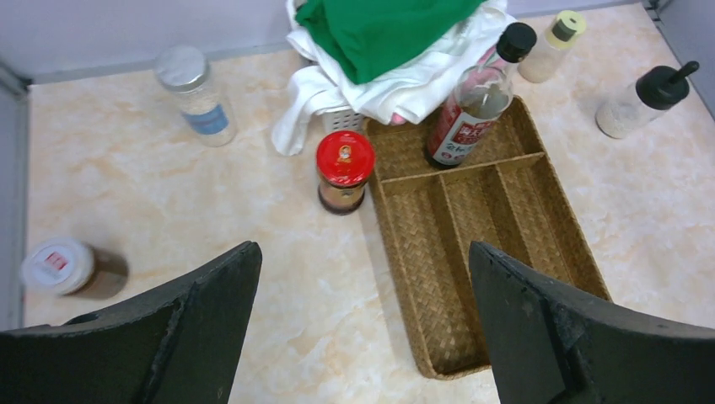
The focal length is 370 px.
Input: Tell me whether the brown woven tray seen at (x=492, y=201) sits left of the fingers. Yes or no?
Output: No
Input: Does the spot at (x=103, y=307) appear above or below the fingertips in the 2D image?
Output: Below
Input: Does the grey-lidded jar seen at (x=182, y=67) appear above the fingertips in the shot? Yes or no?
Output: Yes
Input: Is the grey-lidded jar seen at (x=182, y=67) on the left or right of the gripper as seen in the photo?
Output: Left
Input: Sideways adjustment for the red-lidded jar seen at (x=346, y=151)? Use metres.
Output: Left by 0.020 metres
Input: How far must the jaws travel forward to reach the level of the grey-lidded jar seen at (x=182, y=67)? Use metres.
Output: 0.297 metres
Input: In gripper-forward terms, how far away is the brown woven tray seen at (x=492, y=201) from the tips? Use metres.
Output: 0.264 metres
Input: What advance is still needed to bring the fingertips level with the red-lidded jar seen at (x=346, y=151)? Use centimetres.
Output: 22.4 centimetres
